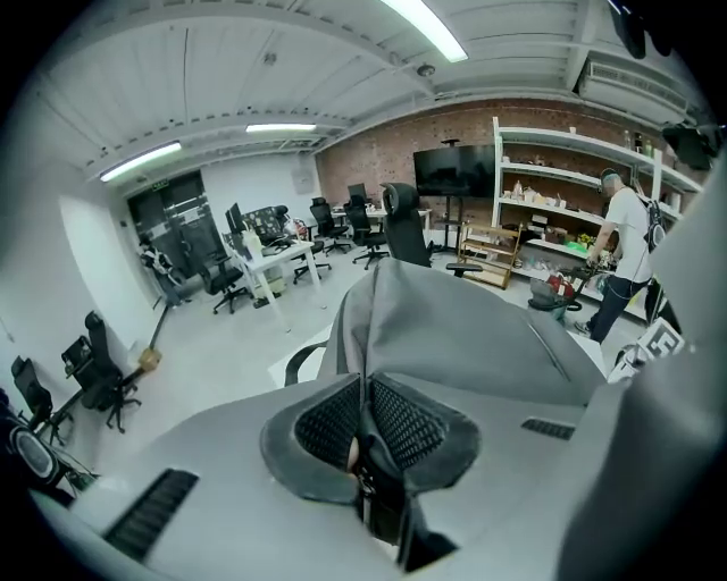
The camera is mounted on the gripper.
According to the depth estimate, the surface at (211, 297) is 8.7 feet from the camera.
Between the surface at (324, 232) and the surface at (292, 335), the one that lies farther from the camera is the surface at (324, 232).
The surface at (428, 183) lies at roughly 7.9 feet from the camera.
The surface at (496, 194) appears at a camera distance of 5.4 feet.
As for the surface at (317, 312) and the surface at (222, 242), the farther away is the surface at (222, 242).
